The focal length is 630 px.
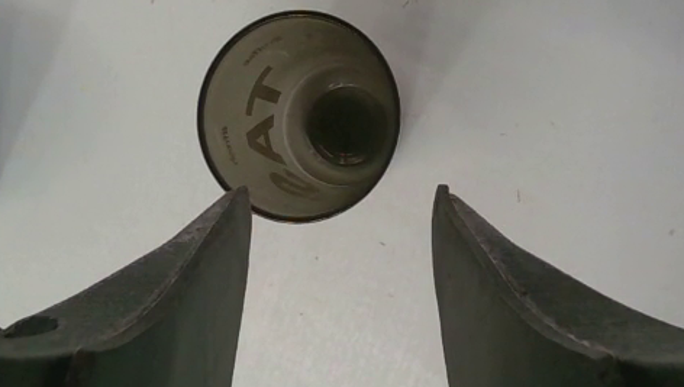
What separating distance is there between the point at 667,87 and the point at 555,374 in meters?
0.290

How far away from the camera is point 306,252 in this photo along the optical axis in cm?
36.0

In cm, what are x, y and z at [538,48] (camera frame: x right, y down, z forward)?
(10.3, -7.6, 32.3)

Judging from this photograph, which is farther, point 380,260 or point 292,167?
point 380,260

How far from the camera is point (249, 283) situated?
0.370 m

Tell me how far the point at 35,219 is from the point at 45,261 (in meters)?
0.028

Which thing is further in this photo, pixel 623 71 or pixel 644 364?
pixel 623 71

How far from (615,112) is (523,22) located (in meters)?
0.066

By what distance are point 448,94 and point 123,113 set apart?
199 mm

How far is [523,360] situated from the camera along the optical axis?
7.9cm

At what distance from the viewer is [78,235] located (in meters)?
0.397

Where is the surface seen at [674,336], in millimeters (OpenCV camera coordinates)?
(39, 17, 74)

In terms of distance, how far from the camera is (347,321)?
0.357 m

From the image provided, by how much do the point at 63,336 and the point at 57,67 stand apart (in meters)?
0.369

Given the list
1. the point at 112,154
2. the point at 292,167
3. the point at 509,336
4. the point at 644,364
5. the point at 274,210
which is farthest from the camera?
the point at 112,154

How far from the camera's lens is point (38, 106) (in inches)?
15.71

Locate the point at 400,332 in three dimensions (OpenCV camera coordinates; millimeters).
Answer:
(32, 75, 350)

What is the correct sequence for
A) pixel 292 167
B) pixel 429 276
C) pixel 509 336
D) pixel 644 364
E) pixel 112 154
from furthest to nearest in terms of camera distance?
pixel 112 154 > pixel 429 276 > pixel 292 167 > pixel 509 336 > pixel 644 364

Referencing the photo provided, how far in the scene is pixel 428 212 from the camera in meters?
0.342

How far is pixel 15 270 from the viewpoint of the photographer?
41.1 centimetres

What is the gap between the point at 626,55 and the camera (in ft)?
1.025

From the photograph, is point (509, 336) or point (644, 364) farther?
point (509, 336)

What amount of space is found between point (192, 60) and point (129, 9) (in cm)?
5.4
